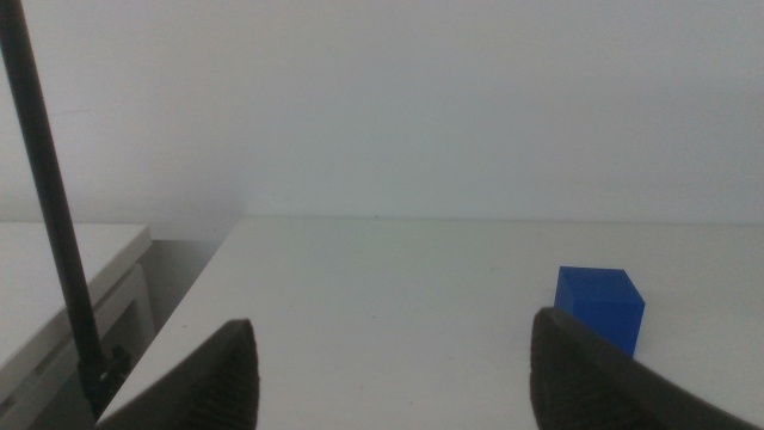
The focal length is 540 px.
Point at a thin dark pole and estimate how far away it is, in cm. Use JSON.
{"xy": [49, 190], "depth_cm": 43.5}
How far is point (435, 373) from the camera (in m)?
0.41
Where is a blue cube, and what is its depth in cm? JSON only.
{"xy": [597, 307], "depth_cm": 38.9}
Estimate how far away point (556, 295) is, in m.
0.43
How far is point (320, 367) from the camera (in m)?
0.42
